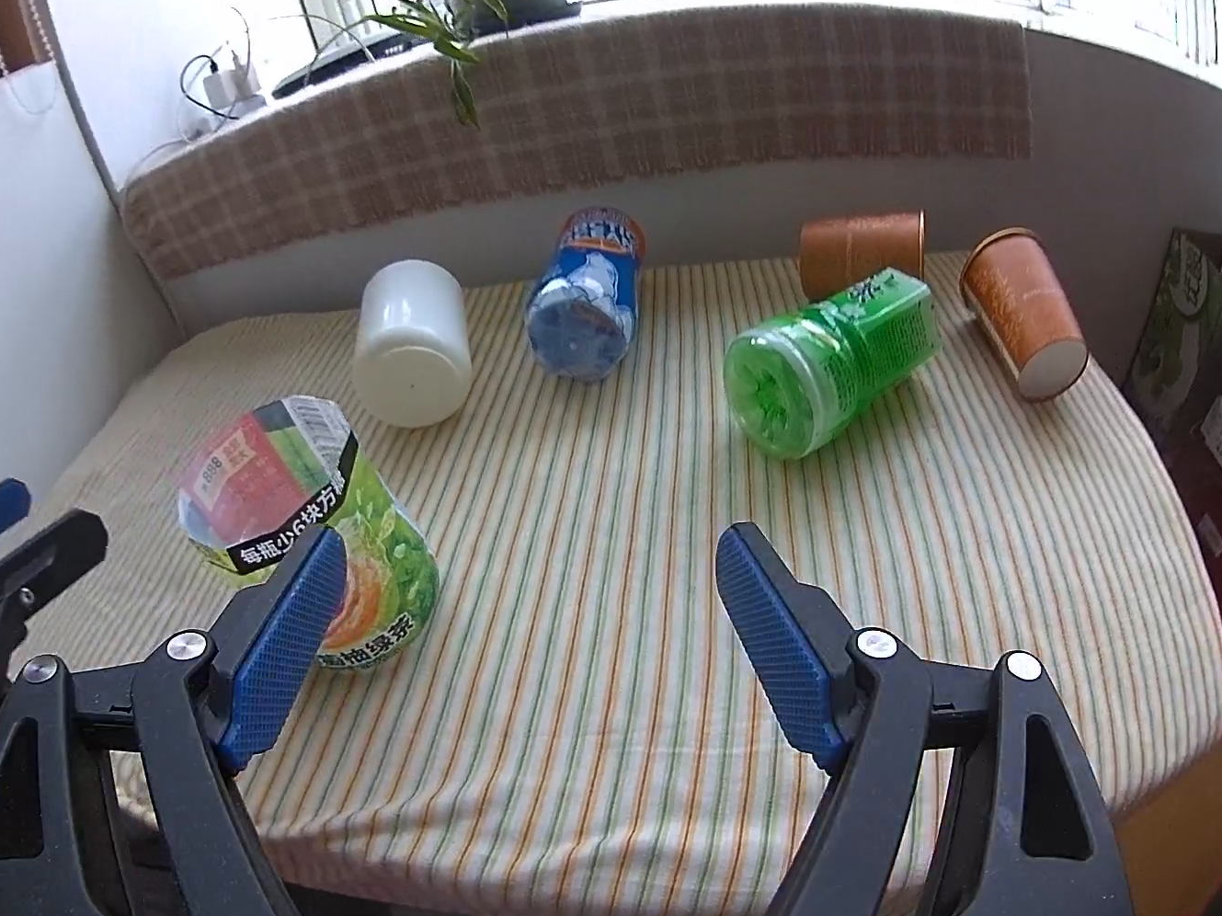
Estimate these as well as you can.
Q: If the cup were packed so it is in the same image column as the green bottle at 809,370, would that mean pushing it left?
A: No
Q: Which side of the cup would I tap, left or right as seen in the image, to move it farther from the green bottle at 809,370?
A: Right
